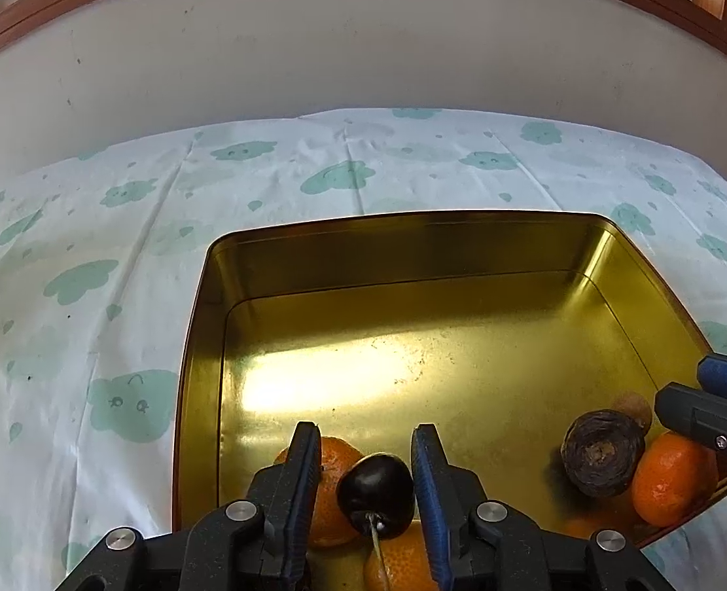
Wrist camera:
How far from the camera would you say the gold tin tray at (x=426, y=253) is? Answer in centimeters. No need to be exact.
23 centimeters
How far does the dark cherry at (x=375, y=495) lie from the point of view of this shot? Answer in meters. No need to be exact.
0.10 meters
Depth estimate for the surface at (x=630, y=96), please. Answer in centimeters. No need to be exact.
54 centimeters
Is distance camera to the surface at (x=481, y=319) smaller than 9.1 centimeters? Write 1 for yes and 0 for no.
0
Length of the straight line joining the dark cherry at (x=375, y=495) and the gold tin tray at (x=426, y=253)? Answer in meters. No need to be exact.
0.15 meters
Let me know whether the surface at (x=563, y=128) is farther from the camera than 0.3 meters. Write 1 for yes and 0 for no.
1
